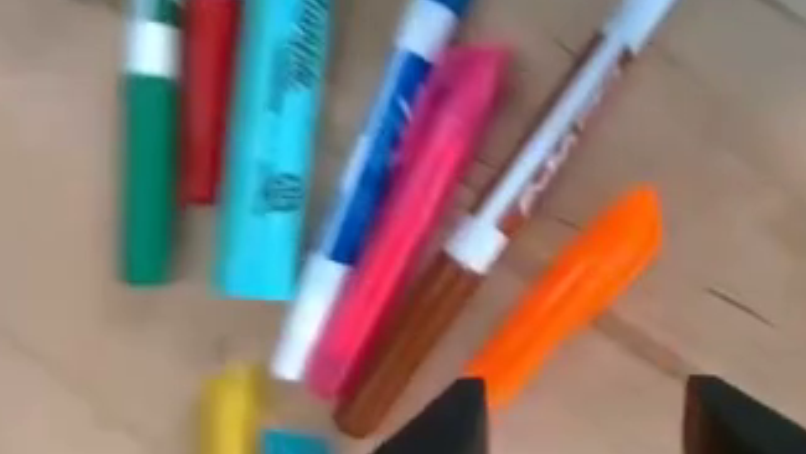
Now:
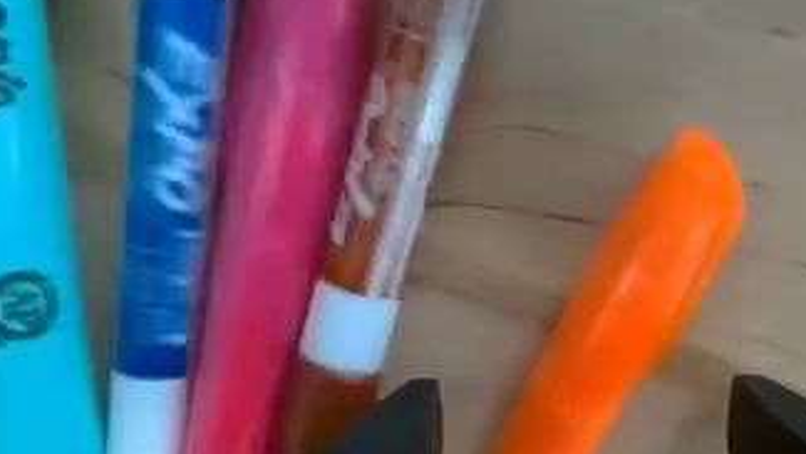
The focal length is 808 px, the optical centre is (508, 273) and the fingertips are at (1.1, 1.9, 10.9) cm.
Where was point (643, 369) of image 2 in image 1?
[584, 321]
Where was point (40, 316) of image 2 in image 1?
[291, 202]
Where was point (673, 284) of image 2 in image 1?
[611, 272]
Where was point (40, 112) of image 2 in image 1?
[320, 97]
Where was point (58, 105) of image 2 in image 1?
[327, 97]
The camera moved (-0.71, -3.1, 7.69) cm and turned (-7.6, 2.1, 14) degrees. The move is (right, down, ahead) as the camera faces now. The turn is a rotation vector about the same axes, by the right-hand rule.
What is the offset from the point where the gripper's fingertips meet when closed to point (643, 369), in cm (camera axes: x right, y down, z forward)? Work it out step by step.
Same point in image 1: (584, 321)
Lens distortion: small
Without the rotation = (584, 321) rotated by (7.6, -2.1, -14) degrees = (551, 199)
Disparity in y = 199 - 369 = -170 px
Pixels from centre = 199 - 273 = -74 px
Depth = (focal length × move down - pixels from centre × move ahead) / disparity = (808 × (-3.1) - (-74) × 7.69) / (-170) = (-2504.8 - (-569.06)) / (-170) = -1935.74 / (-170) = 11.4 cm
Right of the camera = (x - centre x) × depth / focal length = (643 - 508) × 11.4 / 808 = 1.9 cm
Down from the camera = (y - centre y) × depth / focal length = (369 - 273) × 11.4 / 808 = 1.4 cm
From the fingertips = (right, down, depth) - fingertips = (1.9, 1.4, 11.4) - (1.1, 1.9, 10.9) = (0.8, -0.5, 0.5) cm
Would closing now pinch that exact spot? maybe
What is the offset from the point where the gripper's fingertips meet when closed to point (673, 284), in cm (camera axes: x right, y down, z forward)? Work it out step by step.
Same point in image 1: (611, 272)
Lens distortion: small
Without the rotation = (611, 272) rotated by (7.6, -2.1, -14) degrees = (566, 144)
Disparity in y = 144 - 284 = -140 px
Pixels from centre = 144 - 273 = -129 px
Depth = (focal length × move down - pixels from centre × move ahead) / disparity = (808 × (-3.1) - (-129) × 7.69) / (-140) = (-2504.8 - (-992.01)) / (-140) = -1512.79 / (-140) = 10.8 cm
Right of the camera = (x - centre x) × depth / focal length = (673 - 508) × 10.8 / 808 = 2.2 cm
Down from the camera = (y - centre y) × depth / focal length = (284 - 273) × 10.8 / 808 = 0.1 cm
From the fingertips = (right, down, depth) - fingertips = (2.2, 0.1, 10.8) - (1.1, 1.9, 10.9) = (1.1, -1.8, -0.1) cm
Would closing now pinch that exact spot? maybe
